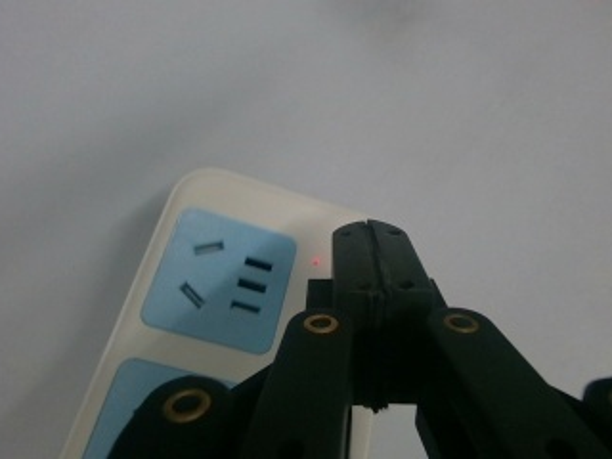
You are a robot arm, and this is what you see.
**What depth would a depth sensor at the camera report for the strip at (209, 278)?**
~0.114 meters

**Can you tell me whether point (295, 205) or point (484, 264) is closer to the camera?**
point (295, 205)

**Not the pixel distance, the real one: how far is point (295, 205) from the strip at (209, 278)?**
~0.034 meters

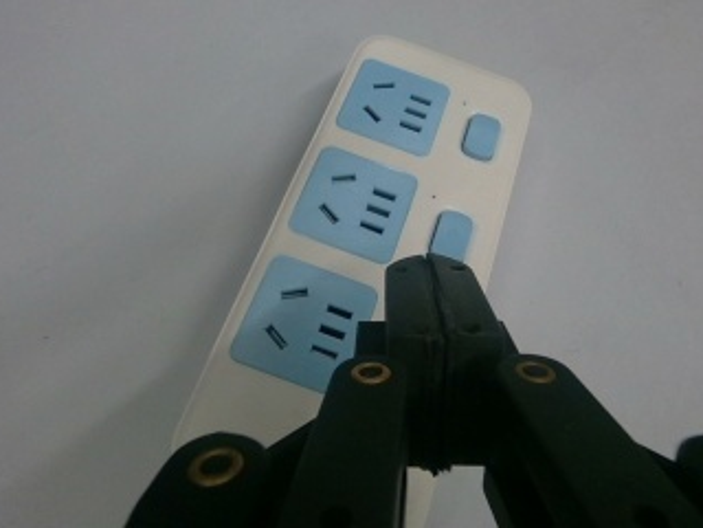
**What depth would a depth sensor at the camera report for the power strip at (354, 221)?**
~0.153 meters

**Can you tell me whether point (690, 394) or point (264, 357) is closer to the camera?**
point (264, 357)

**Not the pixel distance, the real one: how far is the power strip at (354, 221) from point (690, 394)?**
~0.143 meters

